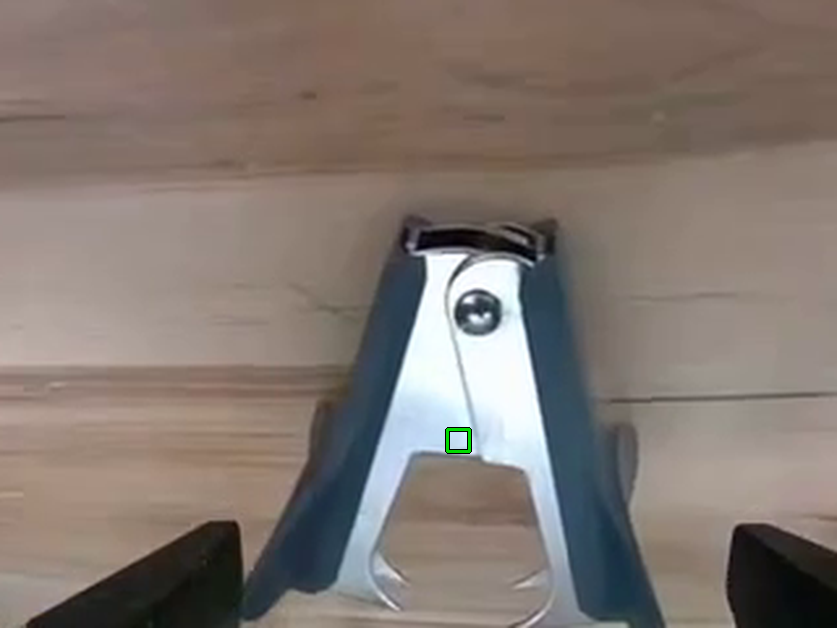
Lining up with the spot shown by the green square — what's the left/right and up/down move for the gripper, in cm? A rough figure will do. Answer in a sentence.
The horizontal and vertical correction to target the spot shown by the green square is 0 centimetres left and 2 centimetres up.
